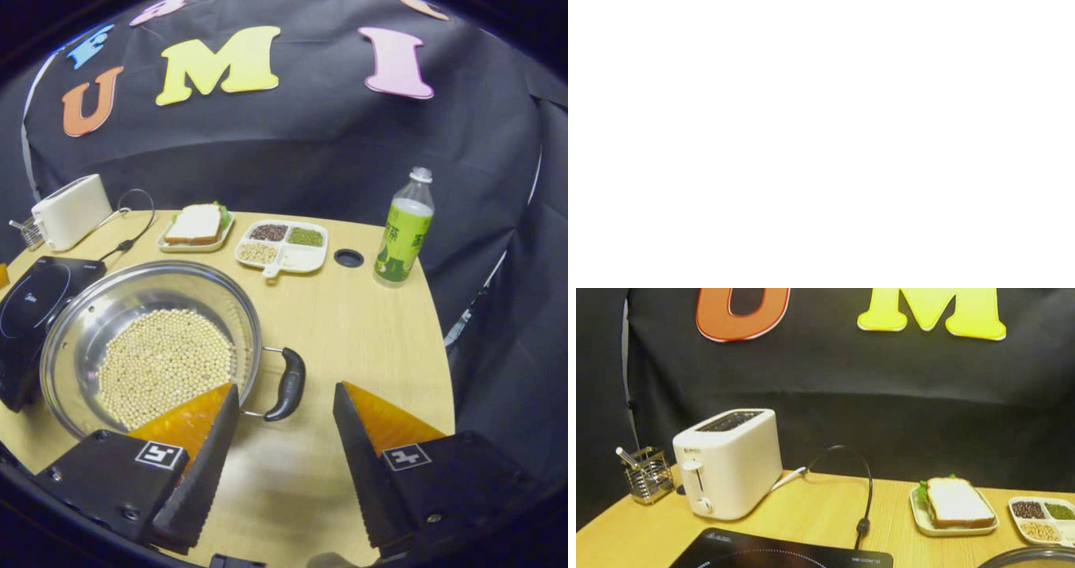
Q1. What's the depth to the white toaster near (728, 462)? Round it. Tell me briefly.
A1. I'd estimate 43 cm.

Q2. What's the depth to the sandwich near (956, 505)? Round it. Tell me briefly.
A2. I'd estimate 41 cm.

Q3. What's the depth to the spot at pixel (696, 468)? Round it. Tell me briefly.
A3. I'd estimate 41 cm.

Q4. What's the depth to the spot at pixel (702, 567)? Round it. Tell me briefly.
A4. I'd estimate 29 cm.

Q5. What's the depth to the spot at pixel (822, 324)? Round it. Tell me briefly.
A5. I'd estimate 62 cm.

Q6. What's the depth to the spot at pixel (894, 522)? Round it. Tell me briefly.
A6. I'd estimate 44 cm.

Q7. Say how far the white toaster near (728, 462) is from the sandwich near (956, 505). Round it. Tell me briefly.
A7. Straight line: 37 cm.

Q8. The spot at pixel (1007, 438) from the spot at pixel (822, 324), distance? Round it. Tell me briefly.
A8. Around 51 cm.

